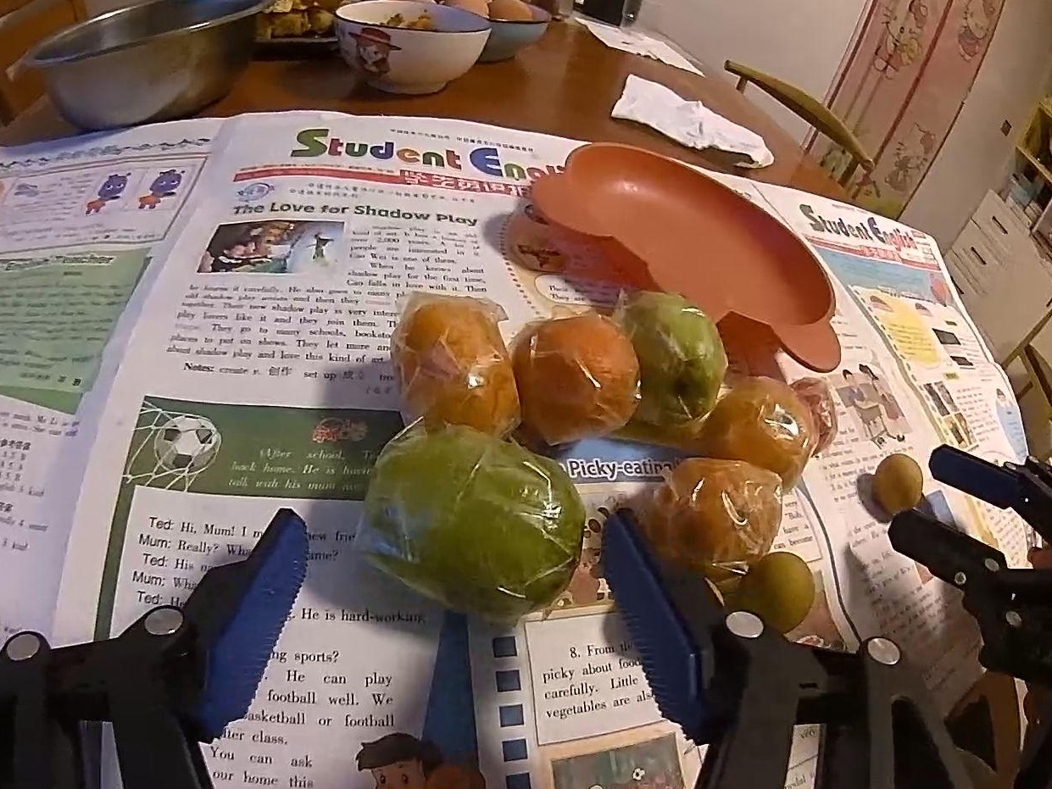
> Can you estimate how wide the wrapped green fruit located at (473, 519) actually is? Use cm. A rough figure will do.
The wrapped green fruit located at (473, 519): about 5 centimeters.
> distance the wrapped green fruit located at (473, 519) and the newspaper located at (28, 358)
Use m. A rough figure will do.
roughly 0.18 meters
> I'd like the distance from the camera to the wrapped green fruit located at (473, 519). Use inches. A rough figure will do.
Depth: 4 inches.
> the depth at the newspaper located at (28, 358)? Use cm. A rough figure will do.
15 centimeters, roughly.
